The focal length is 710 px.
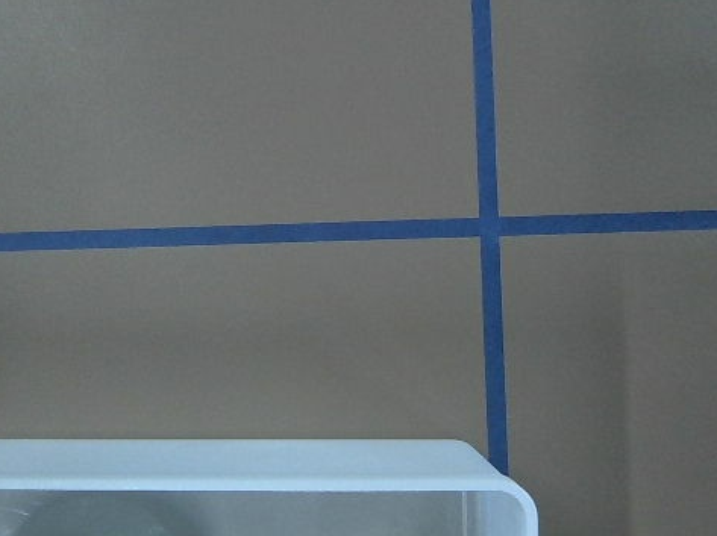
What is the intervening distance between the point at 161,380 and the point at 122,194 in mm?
102

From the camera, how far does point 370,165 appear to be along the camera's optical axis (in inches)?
14.63

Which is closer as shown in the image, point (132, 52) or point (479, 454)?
point (479, 454)

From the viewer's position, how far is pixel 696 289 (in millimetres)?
364

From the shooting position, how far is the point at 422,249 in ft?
1.215

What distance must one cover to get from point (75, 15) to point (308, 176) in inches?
6.16

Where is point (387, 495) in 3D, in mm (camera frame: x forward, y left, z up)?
(368, -15, -117)

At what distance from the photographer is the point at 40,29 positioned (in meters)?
0.379

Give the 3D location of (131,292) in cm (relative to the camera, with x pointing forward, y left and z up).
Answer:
(37.6, 12.2, -1.3)

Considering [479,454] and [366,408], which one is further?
[366,408]

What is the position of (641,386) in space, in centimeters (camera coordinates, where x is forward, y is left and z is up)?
(36.5, -14.5, -6.1)

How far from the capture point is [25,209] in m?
0.379

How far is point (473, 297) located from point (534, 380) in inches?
2.07

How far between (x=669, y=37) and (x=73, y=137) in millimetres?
321

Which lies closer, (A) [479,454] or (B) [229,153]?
(A) [479,454]

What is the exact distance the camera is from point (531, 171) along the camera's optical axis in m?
0.368

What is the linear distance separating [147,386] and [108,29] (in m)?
0.195

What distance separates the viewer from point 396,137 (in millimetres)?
371

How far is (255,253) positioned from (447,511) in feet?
0.544

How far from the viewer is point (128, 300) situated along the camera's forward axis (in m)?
0.376

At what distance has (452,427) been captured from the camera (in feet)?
1.211
